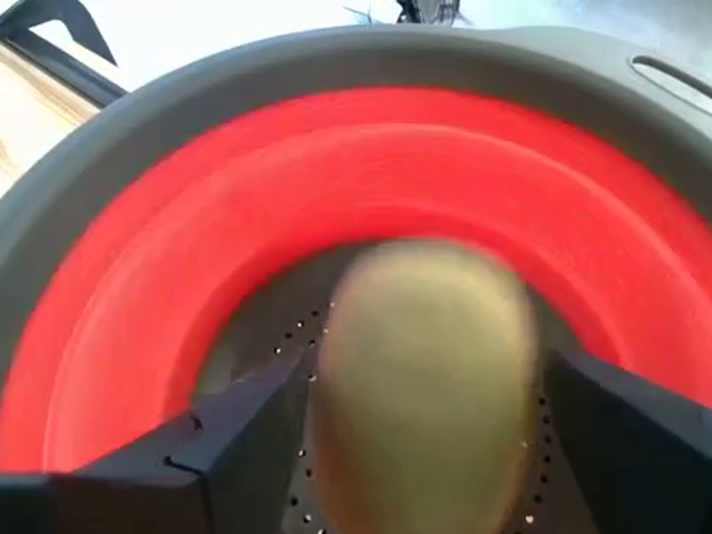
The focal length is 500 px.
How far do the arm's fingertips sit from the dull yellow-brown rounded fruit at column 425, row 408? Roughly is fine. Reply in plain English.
The dull yellow-brown rounded fruit at column 425, row 408 is located 2 cm from the end effector's fingertips.
